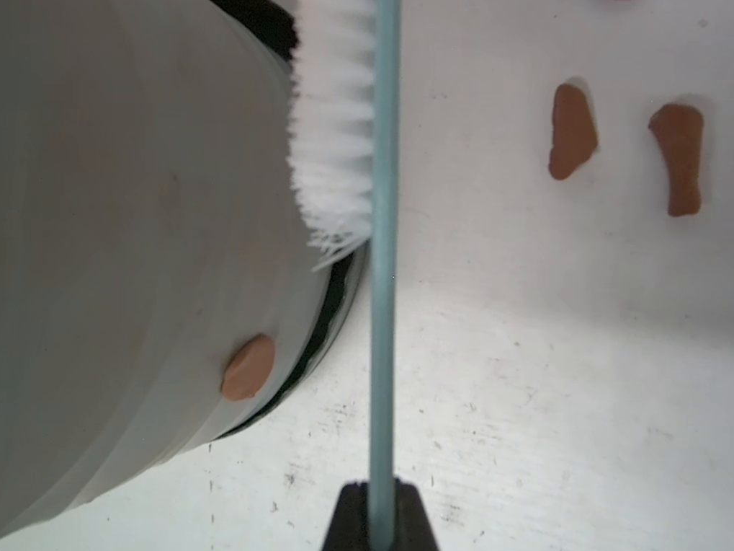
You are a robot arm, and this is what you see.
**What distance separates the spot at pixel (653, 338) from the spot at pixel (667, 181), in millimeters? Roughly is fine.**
It comes to 55 mm.

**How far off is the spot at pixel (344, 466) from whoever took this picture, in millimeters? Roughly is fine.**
Depth: 234 mm.

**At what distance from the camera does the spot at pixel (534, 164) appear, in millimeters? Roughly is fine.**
198 mm or so.

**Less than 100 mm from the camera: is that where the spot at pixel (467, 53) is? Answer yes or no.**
No.

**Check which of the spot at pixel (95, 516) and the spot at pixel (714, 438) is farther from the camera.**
The spot at pixel (95, 516), by depth.

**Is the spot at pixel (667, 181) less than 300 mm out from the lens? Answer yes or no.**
Yes.

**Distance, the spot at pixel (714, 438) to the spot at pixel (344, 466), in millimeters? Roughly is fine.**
Somewhere around 148 mm.

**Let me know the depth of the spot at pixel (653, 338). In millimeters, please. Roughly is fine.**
Estimated at 183 mm.

